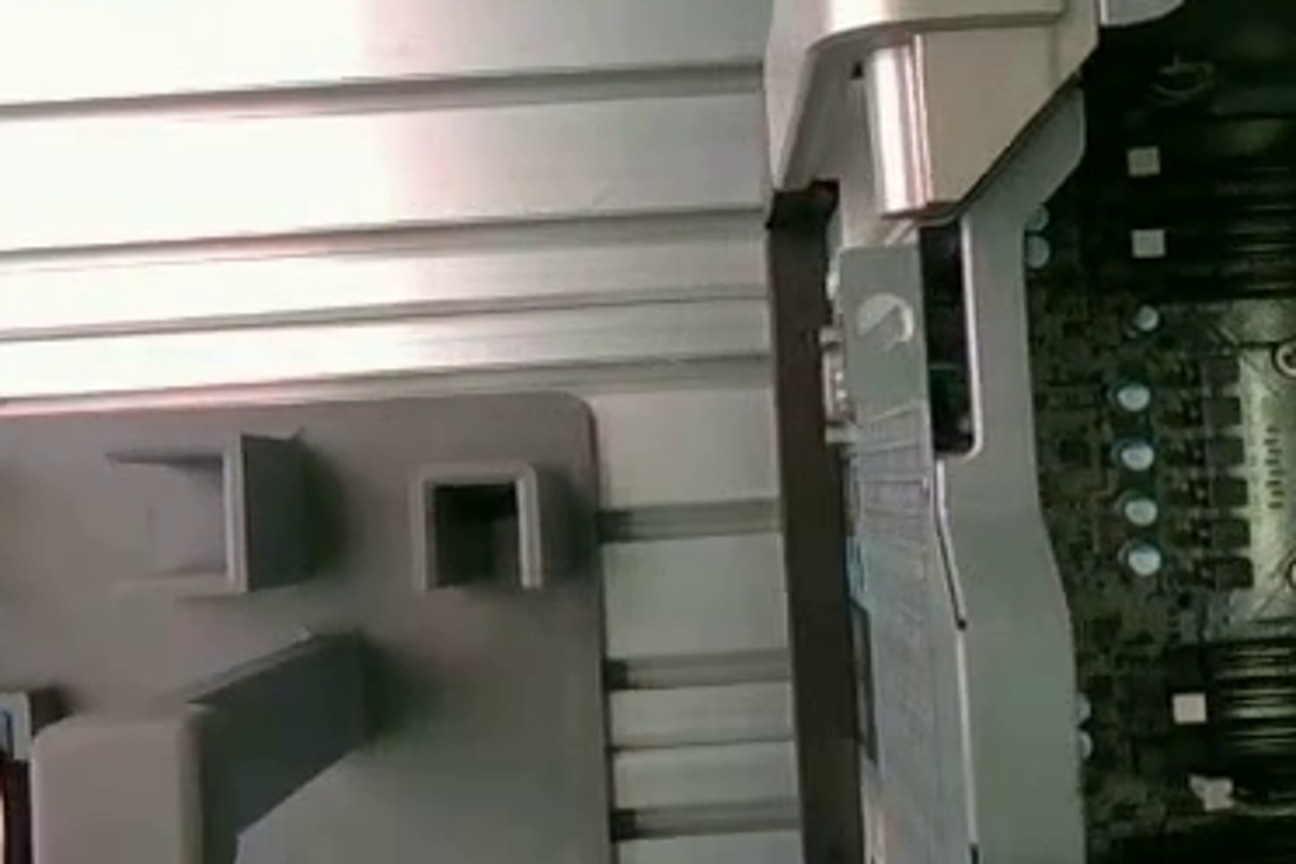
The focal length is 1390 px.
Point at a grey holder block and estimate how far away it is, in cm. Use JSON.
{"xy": [231, 513], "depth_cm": 32.5}
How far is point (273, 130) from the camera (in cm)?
37.1
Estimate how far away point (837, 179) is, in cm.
31.4
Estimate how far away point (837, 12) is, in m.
0.209
